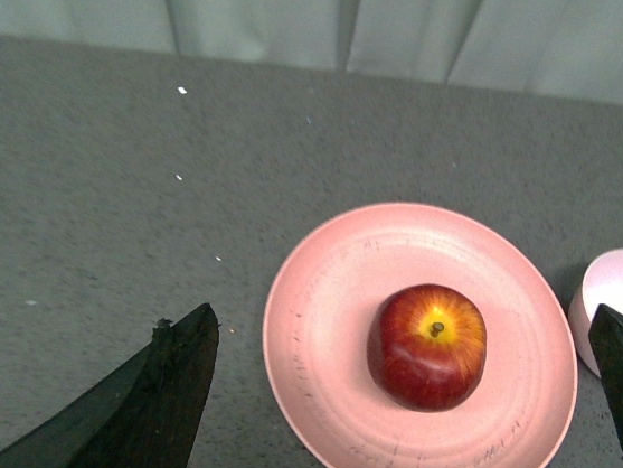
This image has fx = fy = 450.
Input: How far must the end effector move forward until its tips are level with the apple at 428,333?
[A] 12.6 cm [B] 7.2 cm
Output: [A] 12.6 cm
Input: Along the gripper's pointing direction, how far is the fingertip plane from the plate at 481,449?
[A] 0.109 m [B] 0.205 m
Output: [A] 0.109 m
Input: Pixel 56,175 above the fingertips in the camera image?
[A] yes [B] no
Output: [A] yes
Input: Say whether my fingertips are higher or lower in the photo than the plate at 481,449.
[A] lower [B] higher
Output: [B] higher
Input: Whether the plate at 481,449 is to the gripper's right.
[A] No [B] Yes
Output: [B] Yes
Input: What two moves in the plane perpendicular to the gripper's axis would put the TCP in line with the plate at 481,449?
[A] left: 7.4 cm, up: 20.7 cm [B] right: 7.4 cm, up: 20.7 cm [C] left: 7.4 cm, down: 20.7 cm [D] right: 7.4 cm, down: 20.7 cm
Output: [D] right: 7.4 cm, down: 20.7 cm
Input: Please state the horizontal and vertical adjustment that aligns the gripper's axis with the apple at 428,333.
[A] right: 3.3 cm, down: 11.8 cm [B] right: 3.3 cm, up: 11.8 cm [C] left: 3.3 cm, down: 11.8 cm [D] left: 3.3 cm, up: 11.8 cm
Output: [A] right: 3.3 cm, down: 11.8 cm
